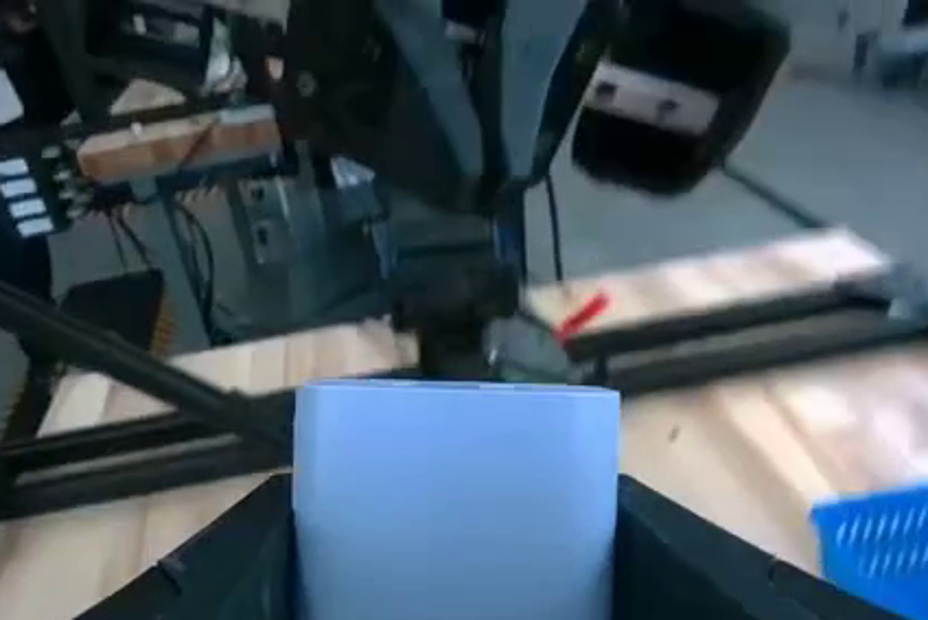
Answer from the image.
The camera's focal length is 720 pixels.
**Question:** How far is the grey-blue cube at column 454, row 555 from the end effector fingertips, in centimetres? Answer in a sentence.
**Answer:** Distance from the claw tips to the grey-blue cube at column 454, row 555 is estimated at 2.0 centimetres.

